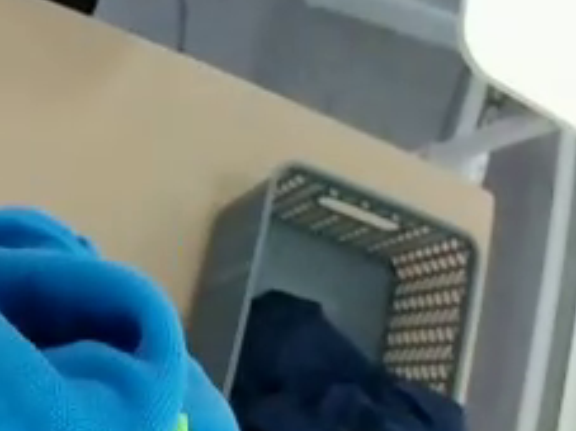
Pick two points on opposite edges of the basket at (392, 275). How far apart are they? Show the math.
Real size ≈ 25.3 cm
Opposite edges: (199, 279), (476, 282)
Size in pixels = √((476 - 199)² + (282 - 279)²) = 277 px
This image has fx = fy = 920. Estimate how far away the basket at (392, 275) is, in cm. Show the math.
Depth = focal length · real size / size in pixels = 920 · 25.3 / 277 = 84.0 cm
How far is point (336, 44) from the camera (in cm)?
201.5
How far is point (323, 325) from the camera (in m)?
0.80
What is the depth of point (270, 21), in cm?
195.4
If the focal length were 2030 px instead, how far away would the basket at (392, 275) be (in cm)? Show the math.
Depth = focal length · real size / size in pixels = 2030 · 25.3 / 277 = 185.4 cm
